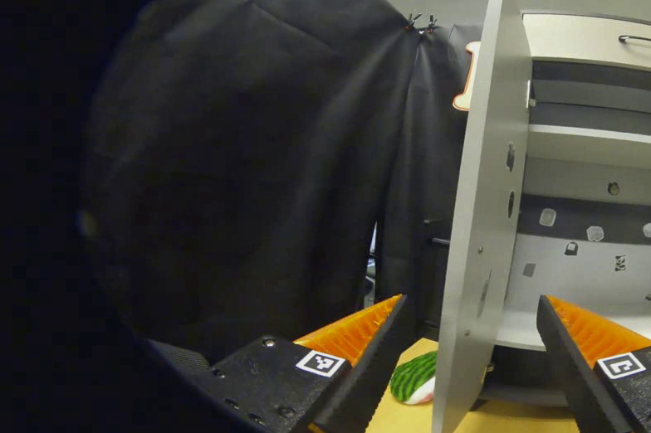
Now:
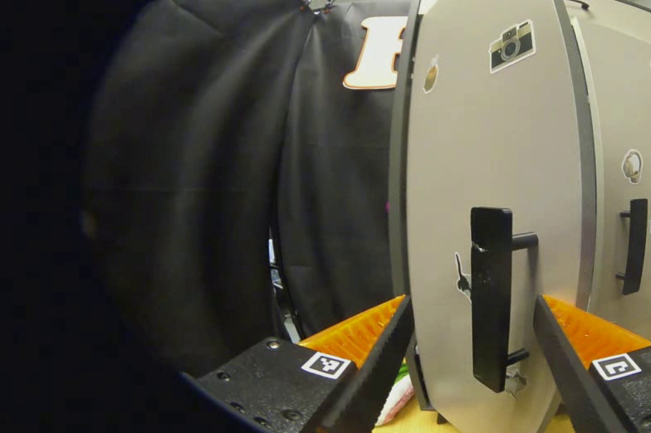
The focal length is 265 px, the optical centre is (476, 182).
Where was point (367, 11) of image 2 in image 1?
[469, 34]
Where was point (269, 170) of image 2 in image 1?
[382, 174]
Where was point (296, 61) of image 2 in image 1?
[408, 79]
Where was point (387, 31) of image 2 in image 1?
hidden
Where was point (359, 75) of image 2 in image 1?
[466, 98]
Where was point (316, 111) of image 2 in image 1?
[427, 126]
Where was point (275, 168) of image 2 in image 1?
[387, 173]
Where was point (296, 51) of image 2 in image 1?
[408, 69]
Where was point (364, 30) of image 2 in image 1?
[469, 54]
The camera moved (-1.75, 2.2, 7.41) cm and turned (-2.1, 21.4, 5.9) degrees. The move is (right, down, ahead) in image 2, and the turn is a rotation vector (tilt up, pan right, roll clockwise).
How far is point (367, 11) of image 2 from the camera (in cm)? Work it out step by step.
Match in image 1: (469, 34)
Lens distortion: too large to triangulate
Estimated depth: about 60.2 cm
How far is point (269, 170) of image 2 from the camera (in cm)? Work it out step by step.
Match in image 1: (382, 174)
Lens distortion: too large to triangulate
Estimated depth: about 46.3 cm
